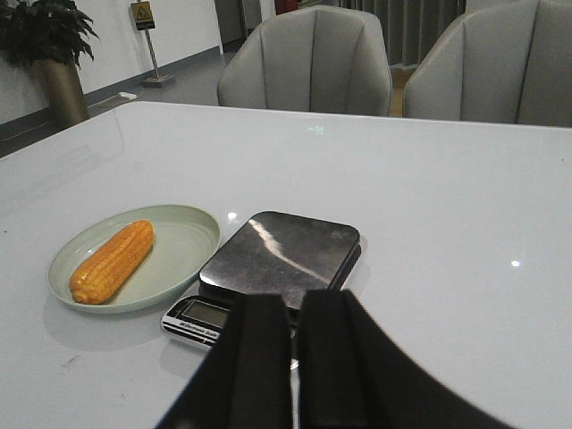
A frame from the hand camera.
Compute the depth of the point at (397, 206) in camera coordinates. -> 59.4 centimetres
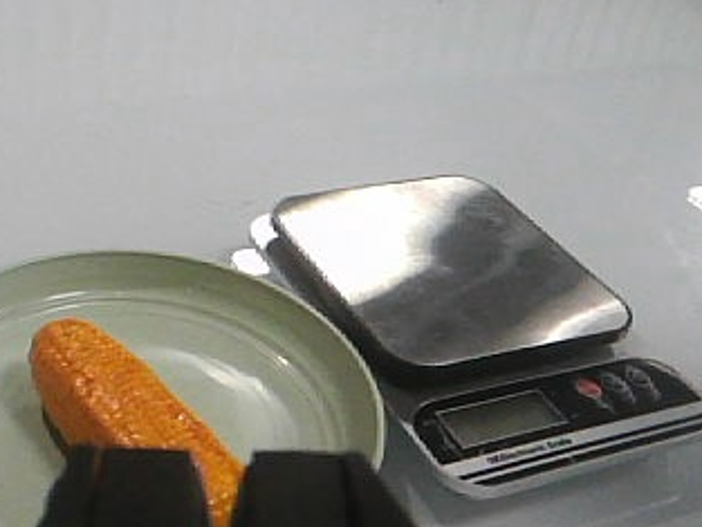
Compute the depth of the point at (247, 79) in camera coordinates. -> 76.5 centimetres
